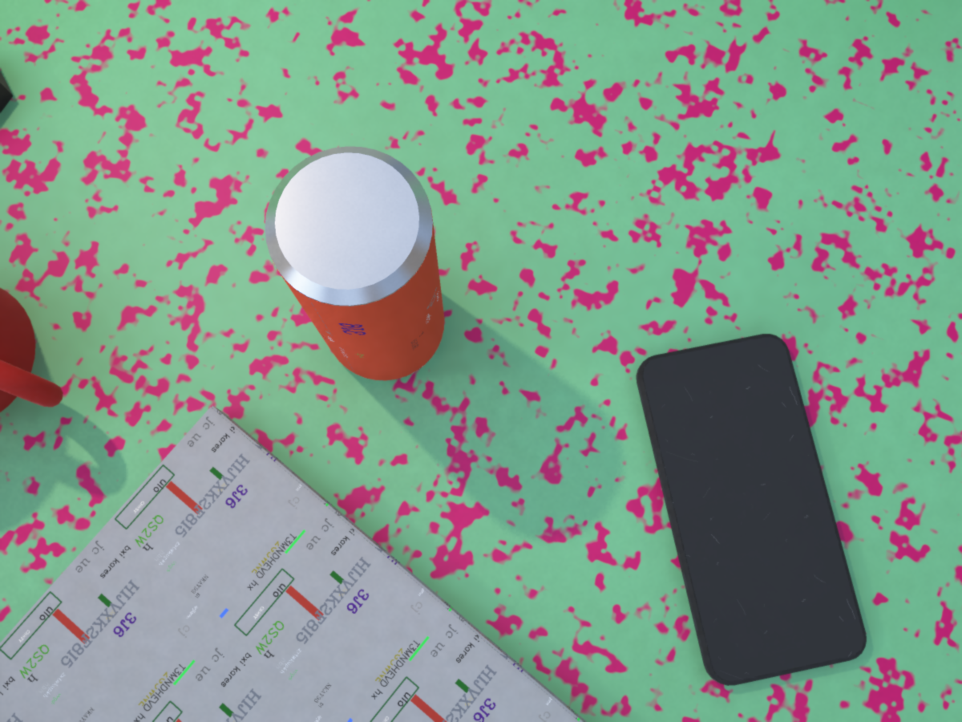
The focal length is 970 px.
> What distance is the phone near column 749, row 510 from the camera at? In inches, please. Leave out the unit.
16.1
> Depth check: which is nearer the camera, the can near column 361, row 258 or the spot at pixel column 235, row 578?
can near column 361, row 258
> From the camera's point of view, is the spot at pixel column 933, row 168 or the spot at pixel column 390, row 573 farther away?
spot at pixel column 933, row 168
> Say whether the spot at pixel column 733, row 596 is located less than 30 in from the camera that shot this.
yes
